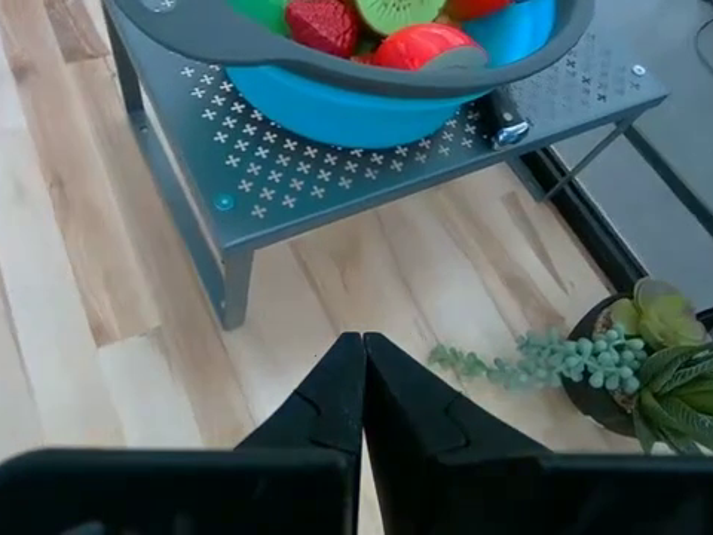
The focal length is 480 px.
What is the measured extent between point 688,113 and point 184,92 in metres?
2.367

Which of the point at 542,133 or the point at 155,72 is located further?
the point at 542,133

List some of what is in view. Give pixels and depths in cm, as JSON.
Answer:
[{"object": "bowl", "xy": [361, 89], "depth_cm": 18.1}]

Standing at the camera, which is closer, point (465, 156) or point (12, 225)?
point (465, 156)

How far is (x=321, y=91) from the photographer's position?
191 millimetres

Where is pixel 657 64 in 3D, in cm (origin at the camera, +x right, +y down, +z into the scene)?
(129.3, -87.6, 218.1)

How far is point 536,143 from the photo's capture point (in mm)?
300

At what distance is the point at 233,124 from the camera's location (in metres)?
0.249

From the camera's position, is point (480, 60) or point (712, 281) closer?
point (480, 60)

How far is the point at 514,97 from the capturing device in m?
0.299

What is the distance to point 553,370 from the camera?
1.102 feet

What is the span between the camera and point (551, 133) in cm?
30.0

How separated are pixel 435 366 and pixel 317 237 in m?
0.136

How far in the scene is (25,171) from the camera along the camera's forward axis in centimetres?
35.4

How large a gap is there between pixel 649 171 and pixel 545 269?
172.6 cm

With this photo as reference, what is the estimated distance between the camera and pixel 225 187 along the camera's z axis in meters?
0.231

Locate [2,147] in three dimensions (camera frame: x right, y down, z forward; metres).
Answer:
(-0.280, -0.095, 0.358)

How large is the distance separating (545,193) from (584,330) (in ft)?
0.513
